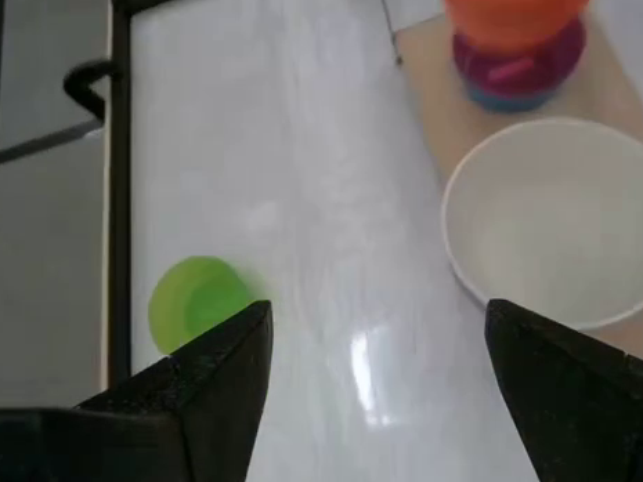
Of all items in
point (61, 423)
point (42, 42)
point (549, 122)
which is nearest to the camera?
point (61, 423)

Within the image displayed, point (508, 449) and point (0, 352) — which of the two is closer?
point (508, 449)

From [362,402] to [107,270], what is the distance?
0.338m

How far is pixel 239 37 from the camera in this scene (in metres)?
0.603

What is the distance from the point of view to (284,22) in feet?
1.931

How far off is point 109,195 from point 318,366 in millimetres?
342

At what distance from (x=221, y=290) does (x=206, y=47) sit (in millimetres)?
339

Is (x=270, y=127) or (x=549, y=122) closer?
(x=549, y=122)

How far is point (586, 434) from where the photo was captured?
0.224 ft

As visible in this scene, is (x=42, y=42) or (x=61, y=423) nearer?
(x=61, y=423)

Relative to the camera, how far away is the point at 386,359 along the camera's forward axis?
45.2cm

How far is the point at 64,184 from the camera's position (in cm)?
153.1

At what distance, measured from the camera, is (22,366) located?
4.570 feet

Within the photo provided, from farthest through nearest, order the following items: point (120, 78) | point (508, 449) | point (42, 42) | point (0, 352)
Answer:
point (42, 42) > point (0, 352) > point (120, 78) > point (508, 449)

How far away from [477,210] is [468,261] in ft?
0.144

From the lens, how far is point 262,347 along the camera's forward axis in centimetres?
9.5

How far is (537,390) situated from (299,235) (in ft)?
1.427

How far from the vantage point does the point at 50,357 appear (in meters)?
1.374

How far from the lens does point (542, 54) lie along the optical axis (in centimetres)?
36.7

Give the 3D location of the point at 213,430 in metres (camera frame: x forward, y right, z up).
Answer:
(0.070, -0.017, -0.030)

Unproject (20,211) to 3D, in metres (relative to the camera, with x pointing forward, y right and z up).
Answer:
(1.556, -1.027, 0.099)

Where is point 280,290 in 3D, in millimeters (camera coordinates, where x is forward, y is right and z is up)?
(501, -46, -55)

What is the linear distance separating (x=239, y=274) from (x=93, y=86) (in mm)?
373
